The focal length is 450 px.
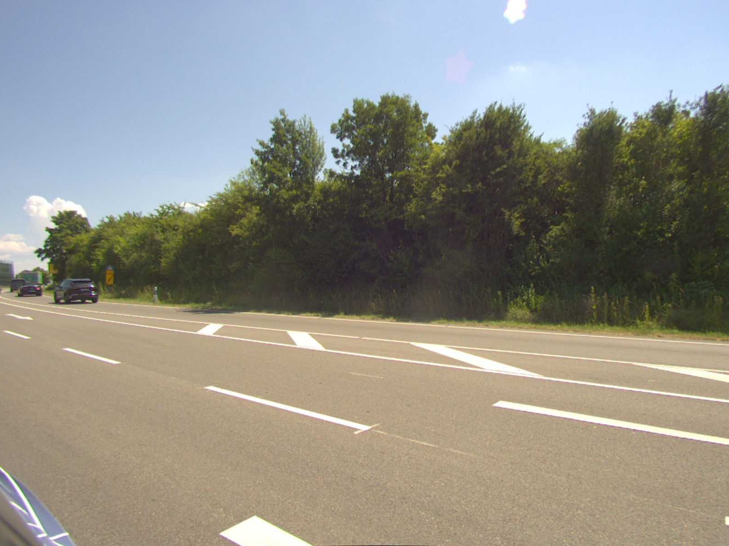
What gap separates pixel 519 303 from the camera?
637 inches

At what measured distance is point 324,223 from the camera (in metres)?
23.5

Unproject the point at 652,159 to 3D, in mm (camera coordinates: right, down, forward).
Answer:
(9922, -3805, 15267)

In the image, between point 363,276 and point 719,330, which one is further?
point 363,276

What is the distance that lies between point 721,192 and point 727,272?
8.45 feet

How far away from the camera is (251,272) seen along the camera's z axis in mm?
28082

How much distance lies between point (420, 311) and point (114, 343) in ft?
34.9

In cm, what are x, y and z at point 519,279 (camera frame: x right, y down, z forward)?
(596, 22, 1723)

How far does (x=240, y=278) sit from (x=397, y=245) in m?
11.7

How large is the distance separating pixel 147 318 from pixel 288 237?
8.95 metres

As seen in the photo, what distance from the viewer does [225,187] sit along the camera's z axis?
107ft

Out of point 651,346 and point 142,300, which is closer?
point 651,346

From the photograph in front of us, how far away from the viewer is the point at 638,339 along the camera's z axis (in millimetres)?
10550

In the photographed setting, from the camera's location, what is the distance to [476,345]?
9.78 meters

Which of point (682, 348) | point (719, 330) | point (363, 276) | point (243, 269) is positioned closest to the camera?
point (682, 348)

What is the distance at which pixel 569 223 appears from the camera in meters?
16.9

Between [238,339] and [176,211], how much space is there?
3358cm

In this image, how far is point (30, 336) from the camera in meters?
13.3

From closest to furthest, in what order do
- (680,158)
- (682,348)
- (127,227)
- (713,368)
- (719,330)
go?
1. (713,368)
2. (682,348)
3. (719,330)
4. (680,158)
5. (127,227)

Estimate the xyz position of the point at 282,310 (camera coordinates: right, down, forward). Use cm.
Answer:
(-395, 179, 2227)

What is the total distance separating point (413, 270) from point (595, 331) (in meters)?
8.97

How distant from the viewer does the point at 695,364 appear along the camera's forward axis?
727 centimetres

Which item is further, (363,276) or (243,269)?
(243,269)
